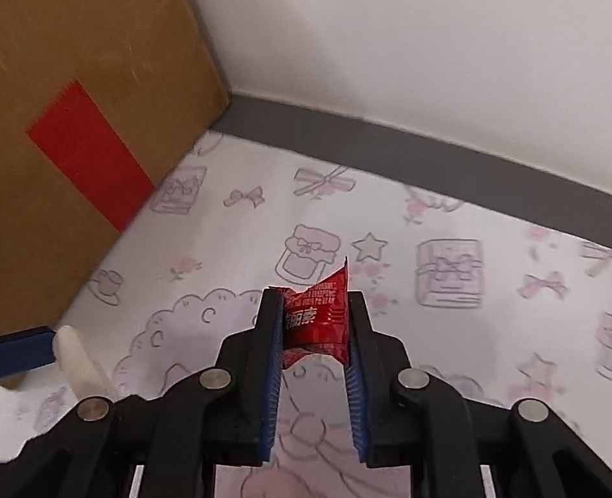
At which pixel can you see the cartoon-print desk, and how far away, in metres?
(596, 342), 0.167 metres

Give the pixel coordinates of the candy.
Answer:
(316, 320)

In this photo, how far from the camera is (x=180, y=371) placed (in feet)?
0.682

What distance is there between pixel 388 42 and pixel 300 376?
196mm

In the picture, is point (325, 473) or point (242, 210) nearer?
point (325, 473)

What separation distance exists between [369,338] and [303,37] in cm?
21.7

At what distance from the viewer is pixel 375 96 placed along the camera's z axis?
257mm

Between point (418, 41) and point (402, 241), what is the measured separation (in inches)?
4.60

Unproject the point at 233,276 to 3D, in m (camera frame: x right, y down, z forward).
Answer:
(-0.043, 0.016, 0.233)

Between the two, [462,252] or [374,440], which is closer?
[374,440]

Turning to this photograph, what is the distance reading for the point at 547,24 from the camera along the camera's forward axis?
0.484 feet

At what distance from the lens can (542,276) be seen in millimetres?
194

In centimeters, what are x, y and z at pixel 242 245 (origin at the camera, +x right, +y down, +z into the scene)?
(-3.9, -0.2, 24.3)

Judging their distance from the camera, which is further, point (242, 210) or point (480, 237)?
point (242, 210)

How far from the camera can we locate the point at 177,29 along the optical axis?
9.14 inches

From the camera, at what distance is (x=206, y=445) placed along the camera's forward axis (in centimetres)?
7.1

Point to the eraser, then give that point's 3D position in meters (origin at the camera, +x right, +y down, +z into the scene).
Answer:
[84,365], at (-0.094, 0.052, 0.146)

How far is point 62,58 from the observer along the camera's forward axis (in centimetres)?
16.9

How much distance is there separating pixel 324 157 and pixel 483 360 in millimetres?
166

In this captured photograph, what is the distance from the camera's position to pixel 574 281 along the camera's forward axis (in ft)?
0.613
